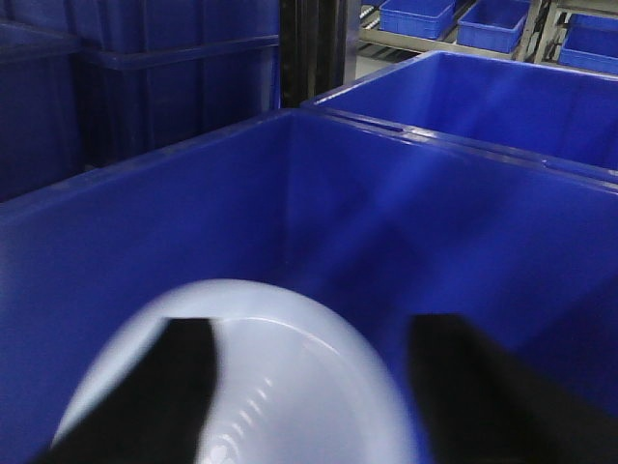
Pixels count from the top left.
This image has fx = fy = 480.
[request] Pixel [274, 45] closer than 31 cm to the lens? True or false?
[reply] False.
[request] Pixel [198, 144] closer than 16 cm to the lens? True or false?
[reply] False.
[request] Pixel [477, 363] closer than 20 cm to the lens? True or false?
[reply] True.
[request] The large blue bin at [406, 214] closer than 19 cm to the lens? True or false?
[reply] False.
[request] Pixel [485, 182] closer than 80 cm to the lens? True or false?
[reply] True.
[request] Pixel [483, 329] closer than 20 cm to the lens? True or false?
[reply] False.
